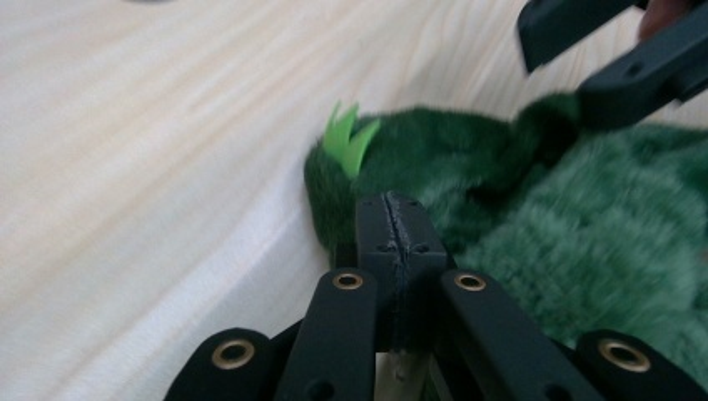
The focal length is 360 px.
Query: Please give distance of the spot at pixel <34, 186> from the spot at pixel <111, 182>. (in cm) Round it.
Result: Approximately 3 cm.
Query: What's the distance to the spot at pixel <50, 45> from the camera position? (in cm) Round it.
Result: It's about 18 cm away.
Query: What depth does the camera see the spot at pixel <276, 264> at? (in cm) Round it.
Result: It's roughly 14 cm from the lens.
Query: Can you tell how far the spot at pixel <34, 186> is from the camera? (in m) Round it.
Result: I'd say 0.14 m.
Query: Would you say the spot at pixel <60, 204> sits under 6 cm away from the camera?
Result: nope
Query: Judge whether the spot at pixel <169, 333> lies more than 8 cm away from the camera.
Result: yep
